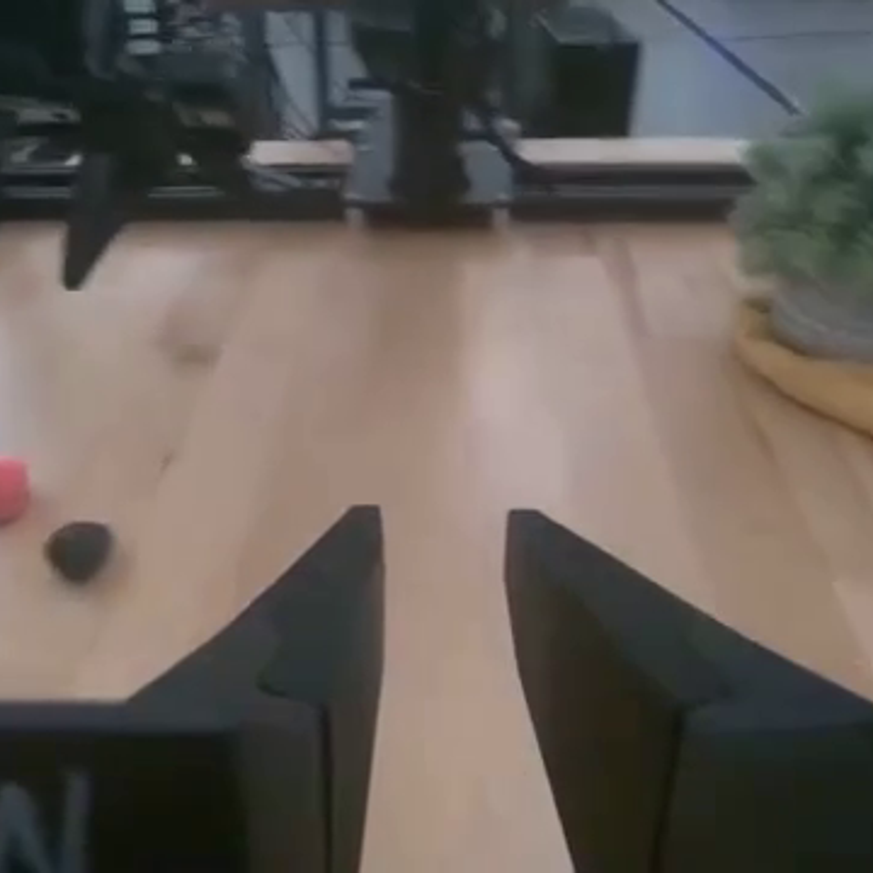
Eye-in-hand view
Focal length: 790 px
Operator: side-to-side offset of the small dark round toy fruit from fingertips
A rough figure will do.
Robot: 5 inches left.
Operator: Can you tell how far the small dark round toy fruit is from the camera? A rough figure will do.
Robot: About 13 inches.
